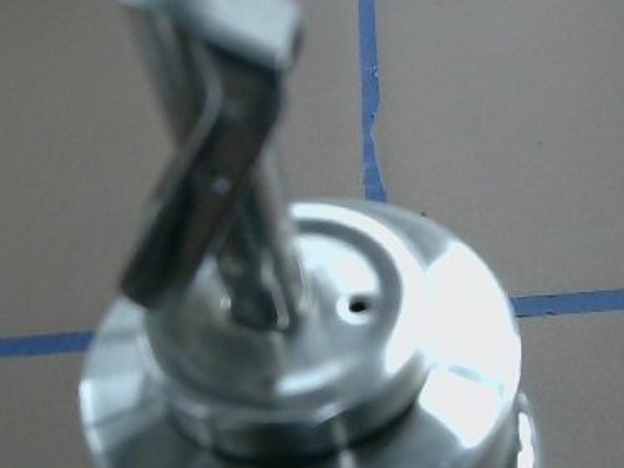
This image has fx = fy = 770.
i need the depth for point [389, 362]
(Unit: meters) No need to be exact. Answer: It's about 0.10 meters away.
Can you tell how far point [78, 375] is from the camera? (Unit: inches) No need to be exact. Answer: 12 inches, roughly.
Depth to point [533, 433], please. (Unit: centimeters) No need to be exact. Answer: Around 26 centimeters.
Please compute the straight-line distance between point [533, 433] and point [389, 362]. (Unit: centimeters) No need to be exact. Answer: Roughly 18 centimeters in a straight line.
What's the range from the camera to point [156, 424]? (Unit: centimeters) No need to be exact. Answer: I'd estimate 10 centimeters.
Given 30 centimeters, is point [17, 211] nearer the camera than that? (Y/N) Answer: N
